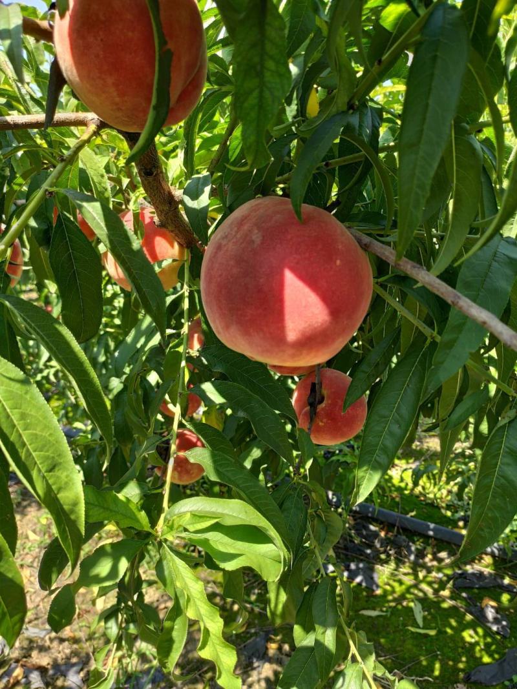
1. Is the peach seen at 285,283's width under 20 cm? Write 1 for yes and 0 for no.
1
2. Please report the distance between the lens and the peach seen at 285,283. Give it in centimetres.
About 36.0 cm
